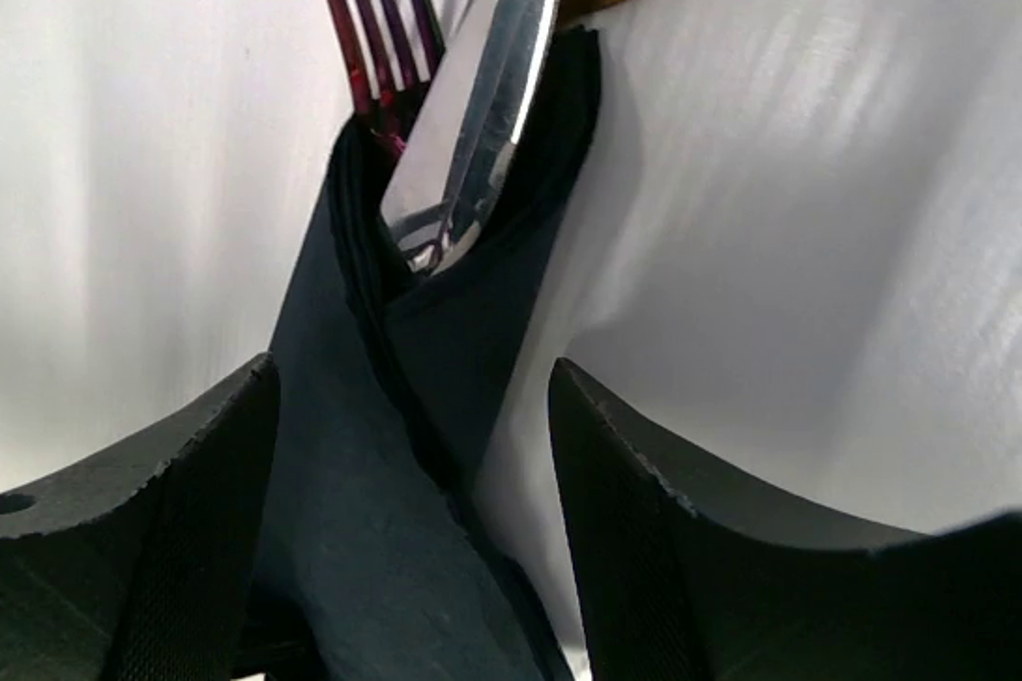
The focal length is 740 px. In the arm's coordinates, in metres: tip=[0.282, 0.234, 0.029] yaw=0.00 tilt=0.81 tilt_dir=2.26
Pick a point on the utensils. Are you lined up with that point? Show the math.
Utensils: at (480, 81)
Going straight down, the gripper lands at: (430, 363)
Error right in the picture ≈ 0.015 m
Error up in the picture ≈ 0.057 m
Picture right, in the arm's axes = (cos(yaw), sin(yaw)) = (cos(0.00), sin(0.00)) = (1.000, 0.000)
Picture up, in the arm's axes = (-sin(yaw), cos(yaw)) = (0.000, 1.000)
Move = error right × picture right + error up × picture up = 0.015 × (1.000, 0.000) + 0.057 × (0.000, 1.000) = (0.015, 0.057) m
New position = tip + move = (0.282, 0.234) + (0.015, 0.057) = (0.297, 0.291) m
Length of the move = √(0.015² + 0.057²) = 0.059 m
Lined up (within 0.02 m)? 0.059 ≥ 0.02, so no
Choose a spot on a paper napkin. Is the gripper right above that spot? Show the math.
Paper napkin: at (386, 492)
Going straight down, the gripper lands at: (430, 363)
Error right in the picture ≈ -0.011 m
Error up in the picture ≈ -0.034 m
Picture right, in the arm's axes = (cos(yaw), sin(yaw)) = (cos(0.00), sin(0.00)) = (1.000, 0.000)
Picture up, in the arm's axes = (-sin(yaw), cos(yaw)) = (0.000, 1.000)
Move = error right × picture right + error up × picture up = -0.011 × (1.000, 0.000) + (-0.034) × (0.000, 1.000) = (-0.011, -0.034) m
New position = tip + move = (0.282, 0.234) + (-0.011, -0.034) = (0.271, 0.200) m
Length of the move = √((-0.011)² + (-0.034)²) = 0.036 m
Lined up (within 0.02 m)? 0.036 ≥ 0.02, so no
